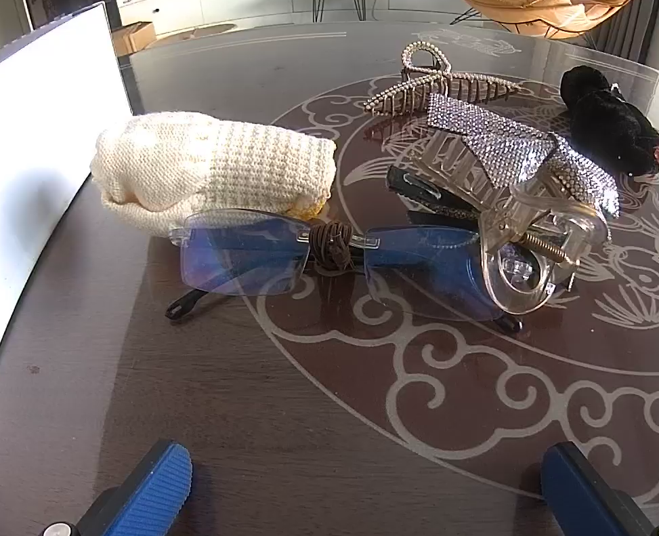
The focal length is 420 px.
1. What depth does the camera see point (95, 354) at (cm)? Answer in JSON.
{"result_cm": 14.2}
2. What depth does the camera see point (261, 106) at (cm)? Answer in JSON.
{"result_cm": 27.8}
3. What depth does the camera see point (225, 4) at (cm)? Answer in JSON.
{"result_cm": 229.4}
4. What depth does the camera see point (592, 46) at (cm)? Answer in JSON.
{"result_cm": 199.9}
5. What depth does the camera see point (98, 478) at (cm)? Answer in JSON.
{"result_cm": 10.8}
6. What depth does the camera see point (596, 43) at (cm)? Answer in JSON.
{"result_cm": 196.4}
